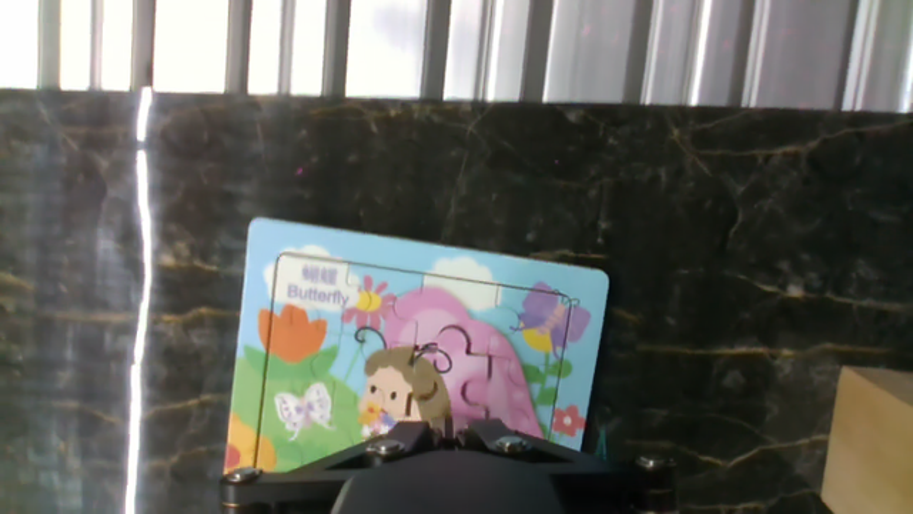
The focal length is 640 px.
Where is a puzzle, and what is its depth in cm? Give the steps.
Position in the image: (397, 330)
Edges: (238, 343), (590, 380)
Size in the image = √((590 − 238)² + (380 − 343)²) = 354 px
Real size ≈ 14.7 cm
Distance from the camera = focal length × real size / size in the image = 640 × 14.7 / 354 = 26.6 cm
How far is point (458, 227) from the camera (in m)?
0.262
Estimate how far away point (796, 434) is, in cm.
26.5
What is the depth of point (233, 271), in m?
0.270
